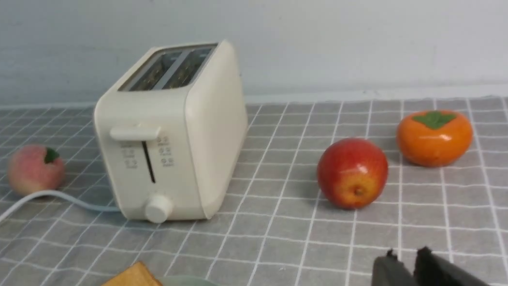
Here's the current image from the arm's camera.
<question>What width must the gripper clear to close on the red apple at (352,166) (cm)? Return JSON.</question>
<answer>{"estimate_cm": 7.9}</answer>
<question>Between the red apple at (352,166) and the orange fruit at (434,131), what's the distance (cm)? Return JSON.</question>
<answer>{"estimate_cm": 13.4}</answer>
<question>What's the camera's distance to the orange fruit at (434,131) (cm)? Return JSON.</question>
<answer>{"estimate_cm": 54.3}</answer>
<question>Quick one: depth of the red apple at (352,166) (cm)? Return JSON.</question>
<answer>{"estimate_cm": 48.9}</answer>
